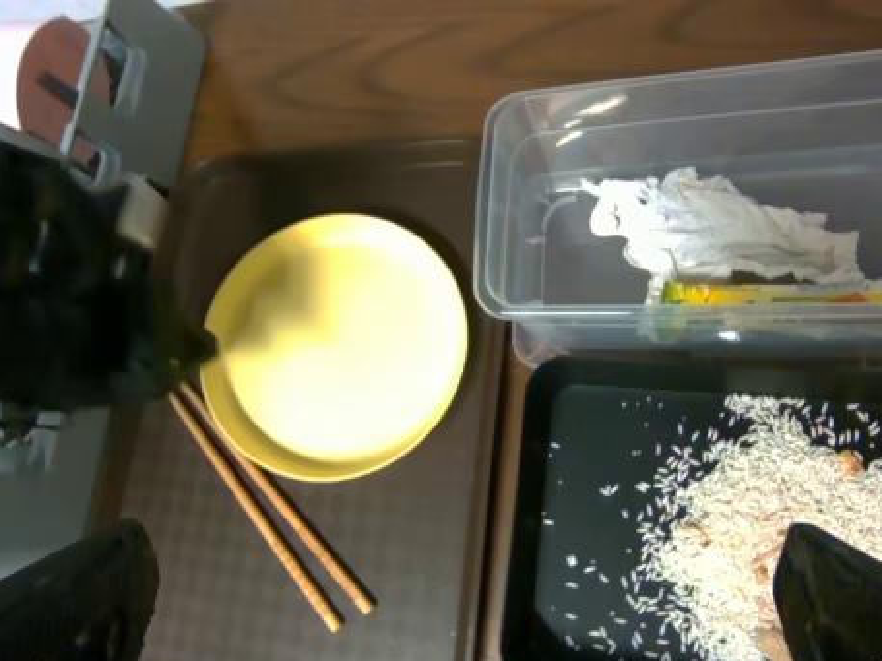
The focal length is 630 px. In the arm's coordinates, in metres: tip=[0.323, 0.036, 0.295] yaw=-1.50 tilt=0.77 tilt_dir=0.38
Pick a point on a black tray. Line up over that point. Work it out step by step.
Black tray: at (586, 435)
Where the gripper would land: (606, 549)
Error right in the image ≈ -0.008 m
Error up in the image ≈ 0.068 m
Image right, in the arm's axes = (cos(yaw), sin(yaw)) = (cos(-1.50), sin(-1.50)) = (0.071, -0.997)
Image up, in the arm's axes = (-sin(yaw), cos(yaw)) = (0.997, 0.071)
Move = error right × image right + error up × image up = -0.008 × (0.071, -0.997) + 0.068 × (0.997, 0.071) = (0.067, 0.013) m
Target = tip + move = (0.323, 0.036) + (0.067, 0.013) = (0.390, 0.049) m
Length of the move = √(0.067² + 0.013²) = 0.068 m
Lined up before moving (within 0.02 m)? 0.068 ≥ 0.02, so no
